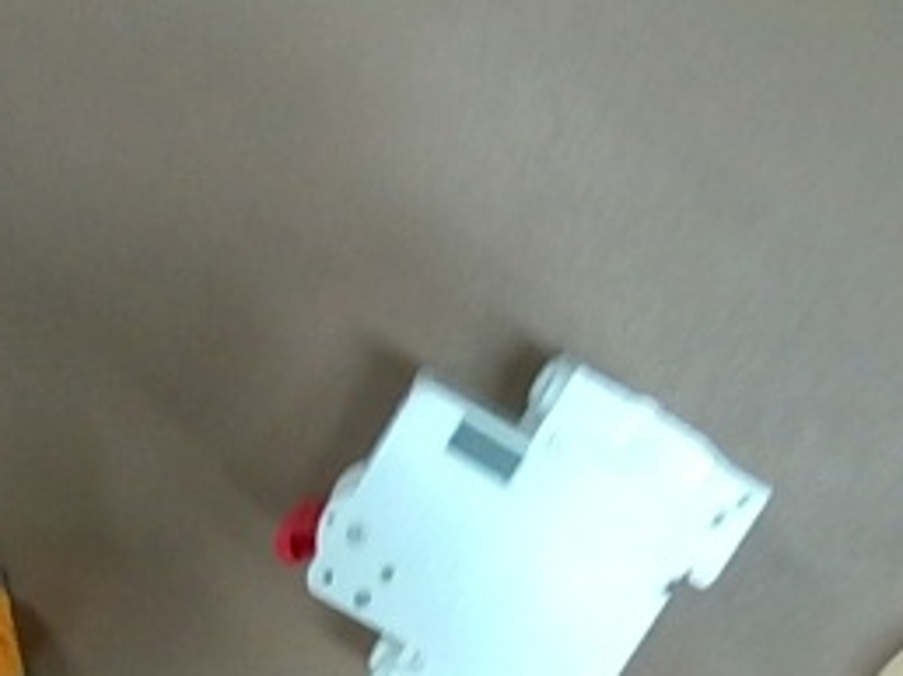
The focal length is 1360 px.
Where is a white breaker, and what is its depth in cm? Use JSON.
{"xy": [512, 555], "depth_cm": 25.0}
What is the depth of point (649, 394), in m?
0.277
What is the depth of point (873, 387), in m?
0.274
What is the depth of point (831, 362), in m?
0.273
